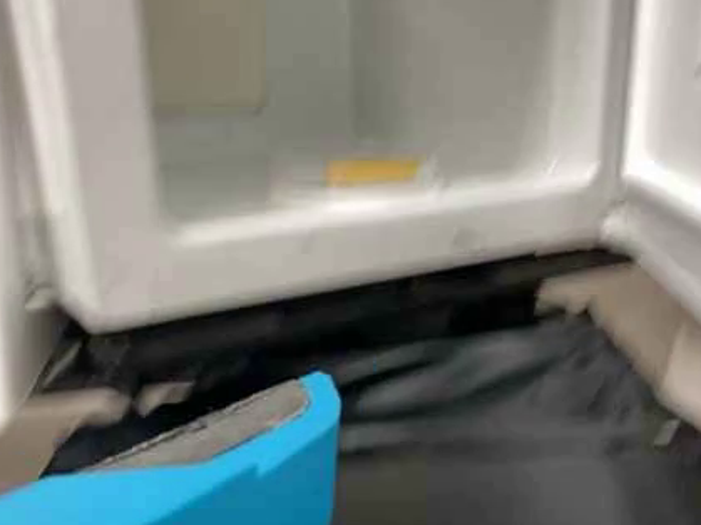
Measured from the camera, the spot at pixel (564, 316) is 42.4 cm away.
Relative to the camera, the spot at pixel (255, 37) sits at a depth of 57.7 cm.
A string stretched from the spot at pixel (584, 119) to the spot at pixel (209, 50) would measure 28.4 cm.
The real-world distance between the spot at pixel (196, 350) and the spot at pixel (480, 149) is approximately 26.0 cm.
